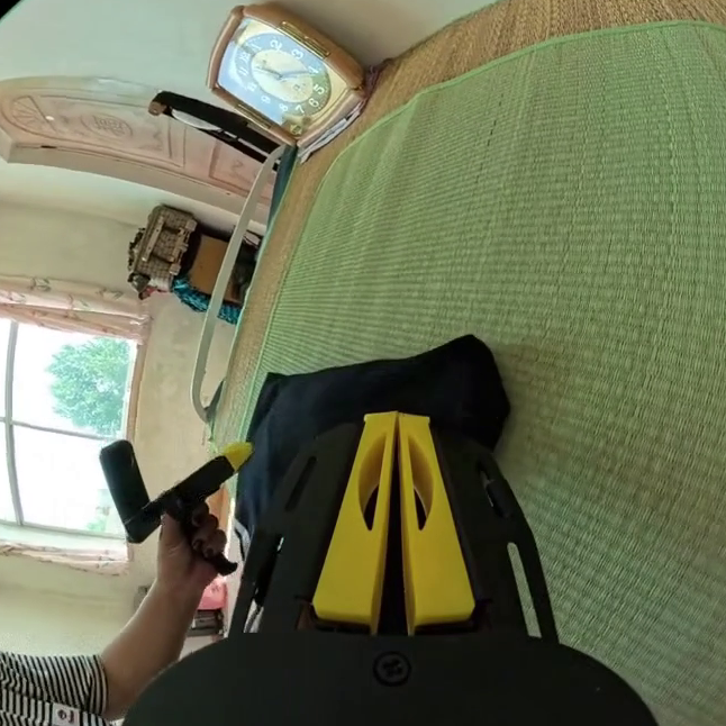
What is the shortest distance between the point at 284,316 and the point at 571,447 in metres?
0.458

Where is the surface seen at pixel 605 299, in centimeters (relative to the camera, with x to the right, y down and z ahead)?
(11.7, -3.7, 12.8)

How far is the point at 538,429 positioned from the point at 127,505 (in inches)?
15.24

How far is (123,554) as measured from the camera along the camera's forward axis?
7.344 ft

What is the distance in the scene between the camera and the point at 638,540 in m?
0.084

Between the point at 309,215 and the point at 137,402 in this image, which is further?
the point at 137,402

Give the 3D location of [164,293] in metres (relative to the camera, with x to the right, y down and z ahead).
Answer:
(-1.577, -0.603, 2.293)

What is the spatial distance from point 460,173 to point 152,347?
8.985 feet

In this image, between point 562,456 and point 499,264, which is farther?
point 499,264

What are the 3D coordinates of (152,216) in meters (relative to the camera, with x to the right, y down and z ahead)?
(-1.244, -0.912, 1.594)

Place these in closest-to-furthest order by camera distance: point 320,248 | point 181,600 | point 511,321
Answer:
point 511,321, point 181,600, point 320,248

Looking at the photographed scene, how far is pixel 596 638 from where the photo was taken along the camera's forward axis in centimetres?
7.9

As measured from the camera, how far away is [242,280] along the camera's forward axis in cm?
192.0

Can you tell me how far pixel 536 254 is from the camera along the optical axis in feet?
0.552

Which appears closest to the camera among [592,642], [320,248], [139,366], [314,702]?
[314,702]

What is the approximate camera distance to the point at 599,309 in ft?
0.426

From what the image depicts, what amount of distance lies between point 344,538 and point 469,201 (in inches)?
9.75

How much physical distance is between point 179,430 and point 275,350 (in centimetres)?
255.9

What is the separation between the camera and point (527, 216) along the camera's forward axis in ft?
0.587

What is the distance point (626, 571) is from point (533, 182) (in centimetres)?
23.1

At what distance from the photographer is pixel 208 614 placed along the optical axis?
2.278 m

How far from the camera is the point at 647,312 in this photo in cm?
10.9
